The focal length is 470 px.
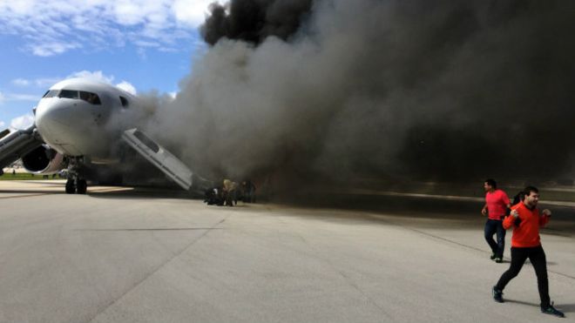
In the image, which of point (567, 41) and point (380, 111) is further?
point (380, 111)

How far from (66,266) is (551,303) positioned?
20.2 feet

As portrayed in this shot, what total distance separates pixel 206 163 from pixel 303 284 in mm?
14855

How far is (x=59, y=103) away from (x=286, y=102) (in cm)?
958

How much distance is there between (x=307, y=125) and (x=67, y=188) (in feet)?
40.3

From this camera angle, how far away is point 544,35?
13.8 metres

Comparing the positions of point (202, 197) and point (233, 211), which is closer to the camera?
point (233, 211)

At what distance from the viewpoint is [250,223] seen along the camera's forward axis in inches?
485

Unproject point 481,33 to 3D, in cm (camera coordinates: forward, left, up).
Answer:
(1417, -579, 382)

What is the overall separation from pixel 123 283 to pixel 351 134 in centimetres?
1216

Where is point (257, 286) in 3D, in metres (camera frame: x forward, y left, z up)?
(5.82, 0.37, -1.54)

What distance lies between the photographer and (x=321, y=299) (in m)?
5.32

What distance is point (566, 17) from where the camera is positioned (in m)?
13.4

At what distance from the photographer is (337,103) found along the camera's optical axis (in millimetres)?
16984

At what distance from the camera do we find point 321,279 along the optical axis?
6223 mm

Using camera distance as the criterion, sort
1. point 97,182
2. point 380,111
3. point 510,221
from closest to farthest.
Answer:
point 510,221, point 380,111, point 97,182

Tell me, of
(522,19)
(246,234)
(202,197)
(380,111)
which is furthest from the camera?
(202,197)

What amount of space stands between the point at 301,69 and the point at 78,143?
402 inches

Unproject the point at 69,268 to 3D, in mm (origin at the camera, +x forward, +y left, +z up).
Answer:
(6562, 3017, -1482)

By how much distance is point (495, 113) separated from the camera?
1537cm

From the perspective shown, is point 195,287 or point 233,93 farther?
point 233,93

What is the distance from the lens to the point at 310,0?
686 inches

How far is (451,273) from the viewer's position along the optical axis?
6.87 metres
